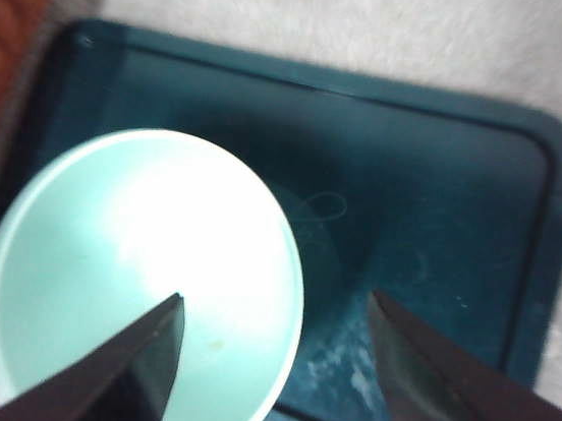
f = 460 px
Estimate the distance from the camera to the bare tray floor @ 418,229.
7.9 in
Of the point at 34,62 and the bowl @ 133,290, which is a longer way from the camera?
the point at 34,62
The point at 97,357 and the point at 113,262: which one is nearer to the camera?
the point at 97,357
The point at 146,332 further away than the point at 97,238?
no
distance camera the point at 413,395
3.6 in
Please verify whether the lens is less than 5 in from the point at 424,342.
yes
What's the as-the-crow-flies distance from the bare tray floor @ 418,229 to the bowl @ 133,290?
5.2 in
